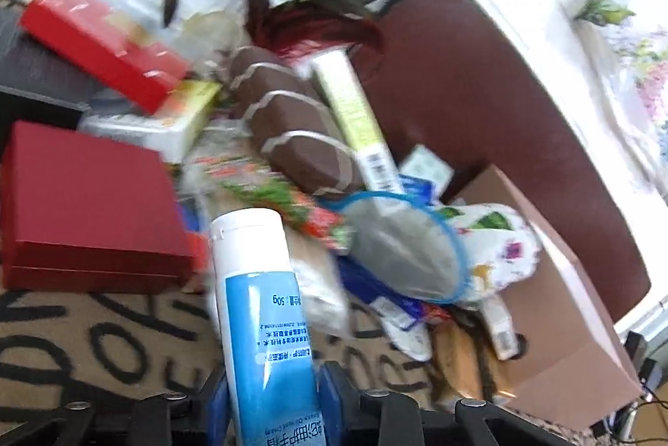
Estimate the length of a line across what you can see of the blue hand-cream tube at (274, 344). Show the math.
Real span ≈ 2.8 cm
Endpoints: (224, 353), (309, 339)
Span in the image = √((309 − 224)² + (353 − 339)²) = 86 px
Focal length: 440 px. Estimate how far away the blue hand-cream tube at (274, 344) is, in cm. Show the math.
Depth = focal length × real span / span in the image = 440 × 2.8 / 86 = 14.3 cm
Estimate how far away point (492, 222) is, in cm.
31.2
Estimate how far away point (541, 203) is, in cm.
54.4
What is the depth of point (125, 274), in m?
0.183
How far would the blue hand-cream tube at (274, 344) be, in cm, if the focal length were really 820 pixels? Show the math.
Depth = focal length × real span / span in the image = 820 × 2.8 / 86 = 26.7 cm
